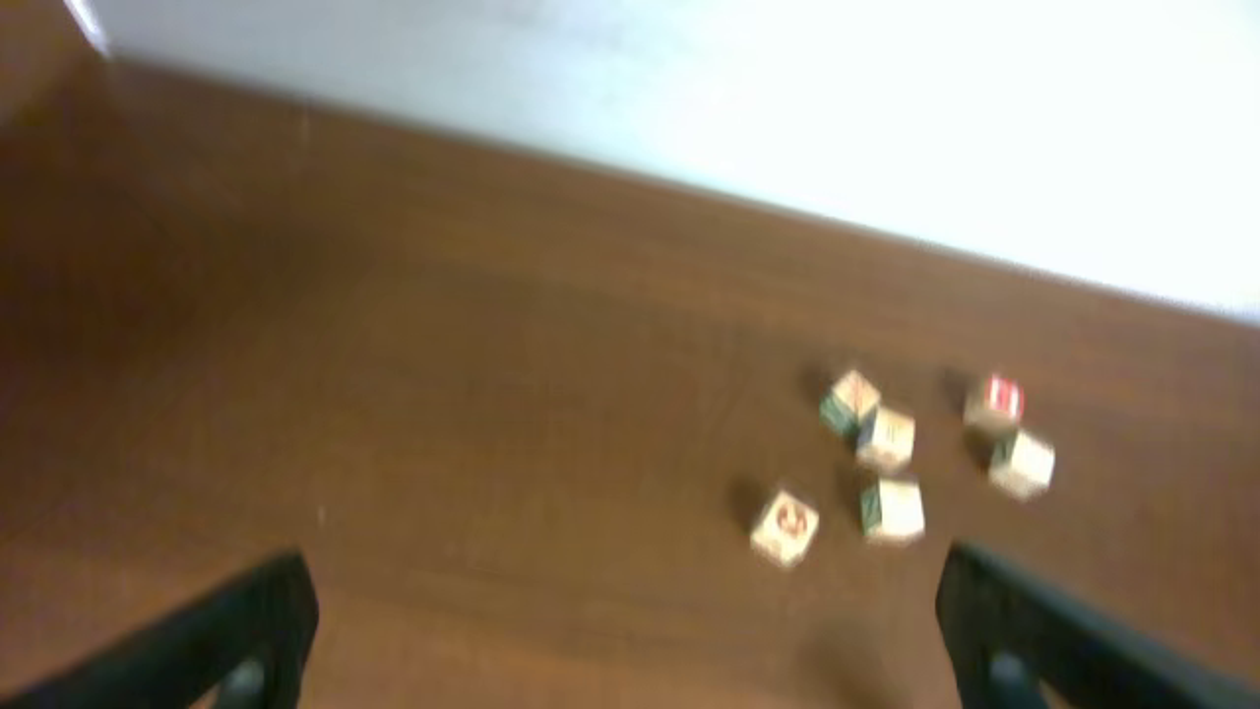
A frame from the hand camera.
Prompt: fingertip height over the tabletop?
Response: 31.9 centimeters

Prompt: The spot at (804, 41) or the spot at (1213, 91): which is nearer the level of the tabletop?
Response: the spot at (804, 41)

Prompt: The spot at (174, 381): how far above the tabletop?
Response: 0.0 centimeters

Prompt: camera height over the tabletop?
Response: 41.6 centimeters

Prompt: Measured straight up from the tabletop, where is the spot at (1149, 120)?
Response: 16.5 centimeters

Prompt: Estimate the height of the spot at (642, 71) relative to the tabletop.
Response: 9.8 centimeters

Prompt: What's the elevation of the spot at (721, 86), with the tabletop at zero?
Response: 10.2 centimeters

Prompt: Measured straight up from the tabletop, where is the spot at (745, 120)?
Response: 7.6 centimeters

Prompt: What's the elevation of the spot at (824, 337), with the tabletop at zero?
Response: 0.0 centimeters

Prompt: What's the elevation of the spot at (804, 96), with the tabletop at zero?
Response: 11.2 centimeters

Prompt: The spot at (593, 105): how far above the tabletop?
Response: 5.3 centimeters

